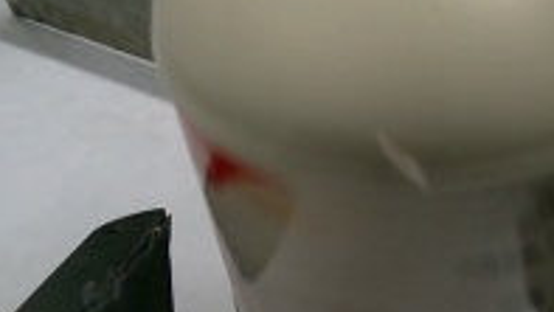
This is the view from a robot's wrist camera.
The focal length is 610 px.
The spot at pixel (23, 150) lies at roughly 31.0 centimeters from the camera.
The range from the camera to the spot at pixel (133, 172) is 28.9 centimeters.
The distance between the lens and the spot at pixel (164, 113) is 31.6 centimeters.
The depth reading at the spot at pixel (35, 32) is 38.3 centimeters.
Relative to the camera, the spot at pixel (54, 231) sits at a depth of 27.0 centimeters.
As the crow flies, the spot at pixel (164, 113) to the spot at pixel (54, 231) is 8.1 centimeters.
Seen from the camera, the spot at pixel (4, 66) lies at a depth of 36.3 centimeters.
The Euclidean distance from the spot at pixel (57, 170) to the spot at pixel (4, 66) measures 10.1 centimeters.
